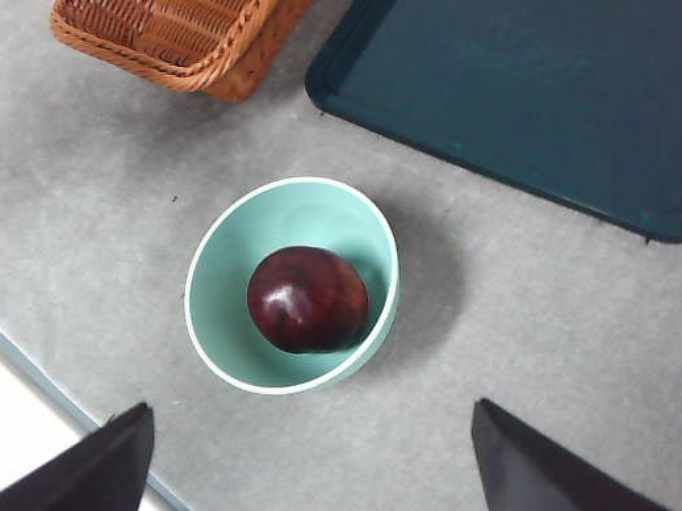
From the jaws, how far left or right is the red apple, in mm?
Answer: Left by 4 mm
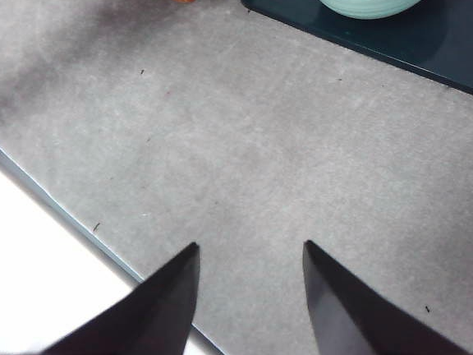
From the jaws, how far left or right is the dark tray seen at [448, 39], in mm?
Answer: Right by 151 mm
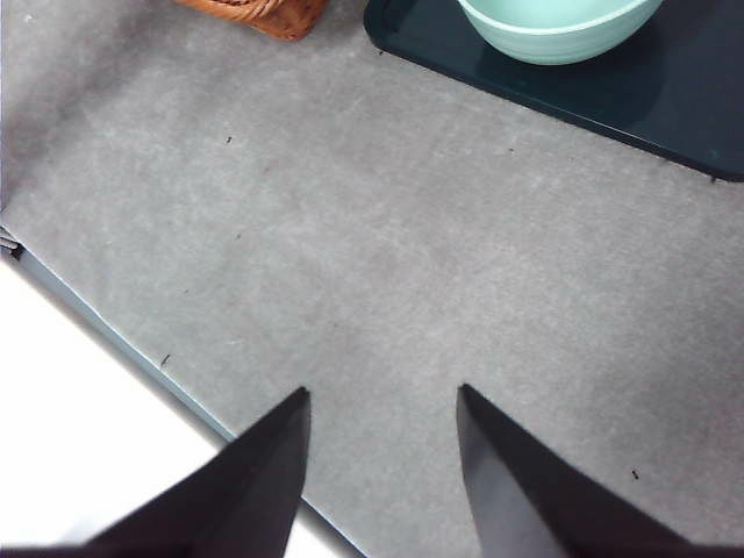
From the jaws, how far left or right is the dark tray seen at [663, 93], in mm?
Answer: Right by 150 mm
